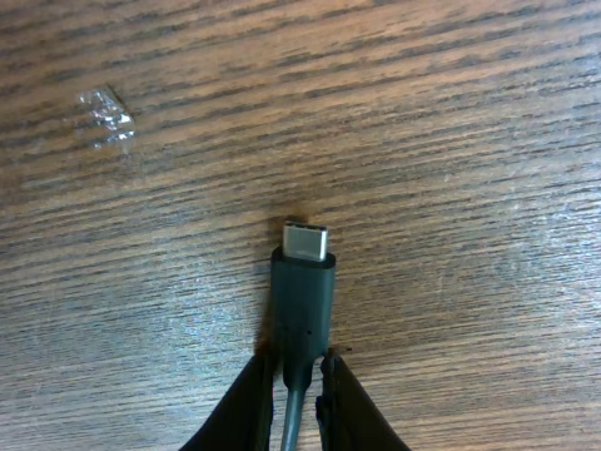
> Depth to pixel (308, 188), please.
75 mm from the camera.
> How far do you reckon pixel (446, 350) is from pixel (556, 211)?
About 38 mm apart.
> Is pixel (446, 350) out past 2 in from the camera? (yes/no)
Yes
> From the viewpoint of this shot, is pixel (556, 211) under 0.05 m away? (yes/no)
No
